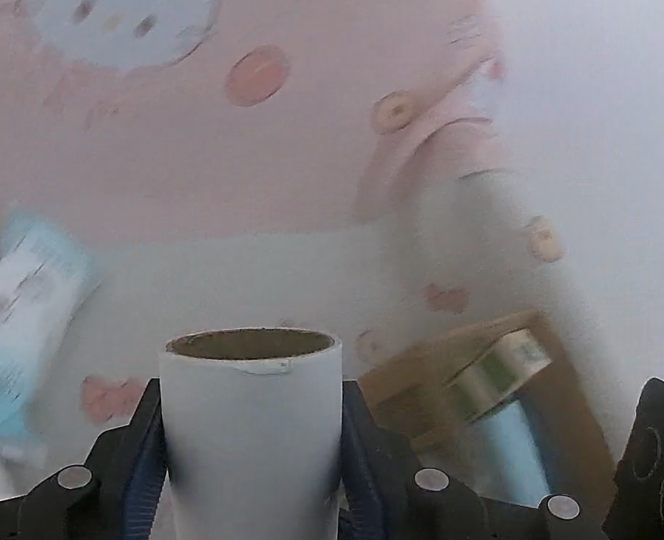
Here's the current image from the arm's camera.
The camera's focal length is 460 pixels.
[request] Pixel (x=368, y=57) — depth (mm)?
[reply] The depth is 520 millimetres.
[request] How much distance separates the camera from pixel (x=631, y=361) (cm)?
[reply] Close to 48.3 centimetres.
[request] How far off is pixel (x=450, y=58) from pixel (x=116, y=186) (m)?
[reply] Around 0.476 metres, point to point.
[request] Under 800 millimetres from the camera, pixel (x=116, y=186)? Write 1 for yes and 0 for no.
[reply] 1
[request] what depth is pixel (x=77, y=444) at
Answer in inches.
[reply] Depth: 10.8 inches.
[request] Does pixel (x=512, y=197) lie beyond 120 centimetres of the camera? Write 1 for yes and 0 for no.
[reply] 0
